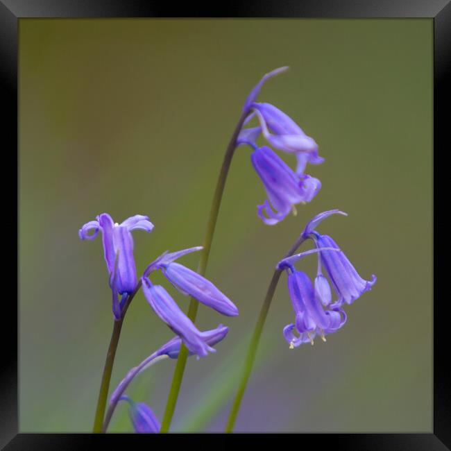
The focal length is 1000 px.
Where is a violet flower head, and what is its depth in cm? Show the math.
Location: (117, 252)
Opposite edges: (106, 213), (118, 317)
Span in pixels = √((118 − 106)² + (317 − 213)²) = 105 px
Physical span ≈ 1.9 cm
Depth = focal length × physical span ÷ span in pixels = 1000 × 1.9 ÷ 105 = 18.1 cm
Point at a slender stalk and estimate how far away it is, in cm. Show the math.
Location: (202, 268)
Opposite edges: (163, 429), (246, 110)
Span in pixels = √((246 − 163)² + (429 − 110)²) = 330 px
Physical span ≈ 6.0 cm
Depth = focal length × physical span ÷ span in pixels = 1000 × 6.0 ÷ 330 = 18.2 cm
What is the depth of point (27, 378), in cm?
23.0
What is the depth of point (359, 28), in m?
0.239
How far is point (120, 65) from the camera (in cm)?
24.1
